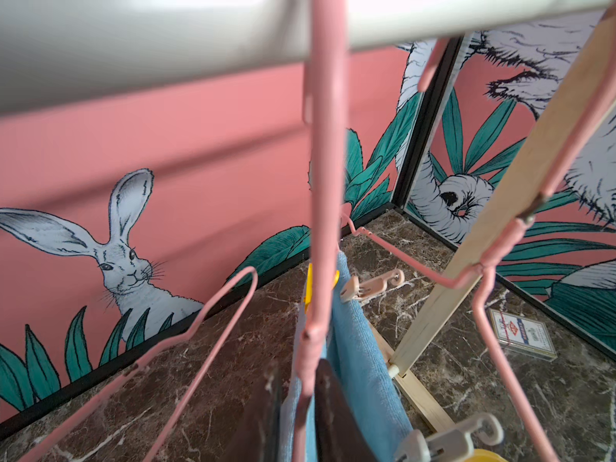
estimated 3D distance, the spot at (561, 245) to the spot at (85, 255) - 80.8 centimetres
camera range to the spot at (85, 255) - 32.6 centimetres
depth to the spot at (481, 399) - 41.3 centimetres
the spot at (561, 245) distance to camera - 52.8 centimetres
